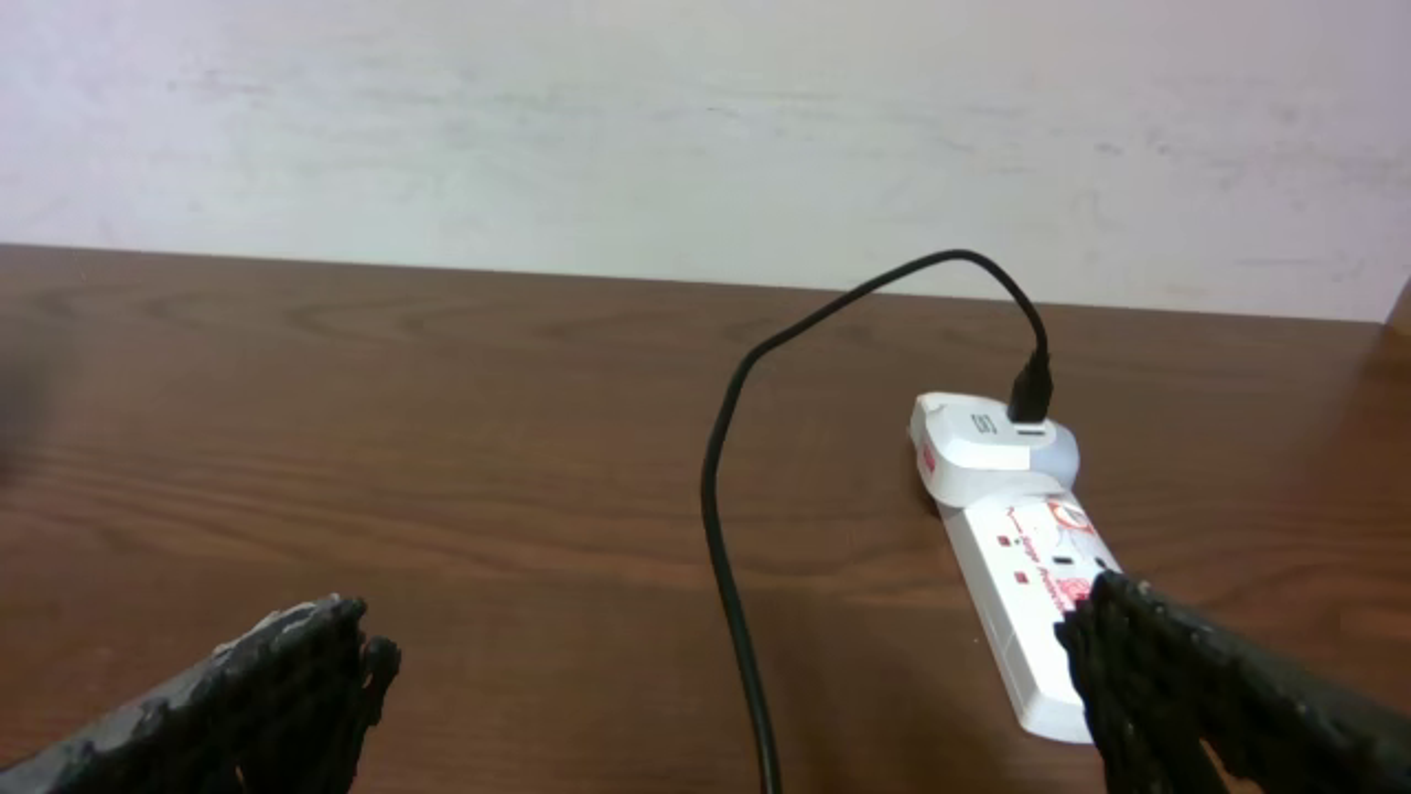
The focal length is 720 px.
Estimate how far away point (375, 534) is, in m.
0.342
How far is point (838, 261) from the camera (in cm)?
60.1
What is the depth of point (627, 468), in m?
0.392
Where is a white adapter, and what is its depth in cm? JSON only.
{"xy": [997, 466], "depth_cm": 34.9}
